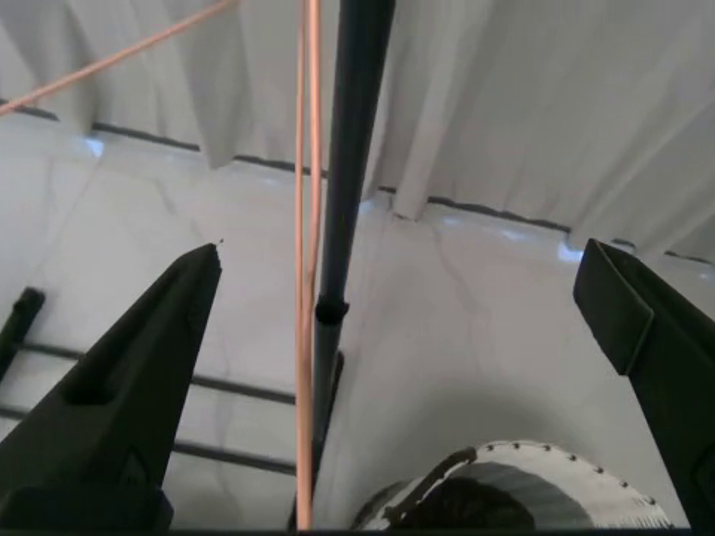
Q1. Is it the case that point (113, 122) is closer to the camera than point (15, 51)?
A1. no

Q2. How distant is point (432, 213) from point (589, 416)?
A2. approx. 65.3 centimeters

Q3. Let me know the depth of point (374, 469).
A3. approx. 104.5 centimeters

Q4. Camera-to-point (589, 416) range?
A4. approx. 115.1 centimeters

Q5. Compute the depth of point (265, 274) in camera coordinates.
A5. approx. 122.3 centimeters

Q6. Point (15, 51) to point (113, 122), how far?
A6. approx. 26.5 centimeters

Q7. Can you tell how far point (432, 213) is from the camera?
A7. approx. 135.1 centimeters

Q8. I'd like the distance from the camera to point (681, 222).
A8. approx. 116.0 centimeters

